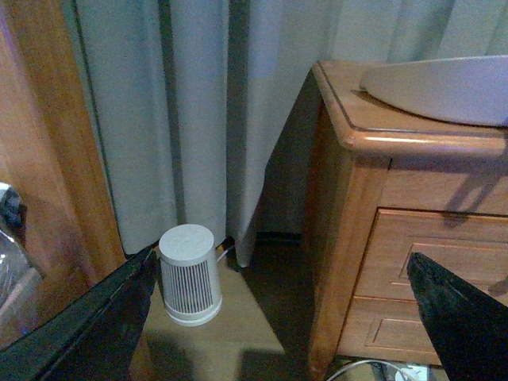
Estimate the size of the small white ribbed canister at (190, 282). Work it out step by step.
Real size ≈ 23.1 cm
Opposite edges: (182, 224), (196, 324)
Size in the image = √((196 - 182)² + (324 - 224)²) = 101 px
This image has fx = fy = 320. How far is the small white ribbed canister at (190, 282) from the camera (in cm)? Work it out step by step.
Depth = focal length × real size / size in the image = 320 × 23.1 / 101 = 73.2 cm
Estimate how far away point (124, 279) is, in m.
0.08
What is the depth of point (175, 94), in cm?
63.7
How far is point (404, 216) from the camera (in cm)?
38.0
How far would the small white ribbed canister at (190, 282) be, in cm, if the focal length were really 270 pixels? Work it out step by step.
Depth = focal length × real size / size in the image = 270 × 23.1 / 101 = 61.8 cm
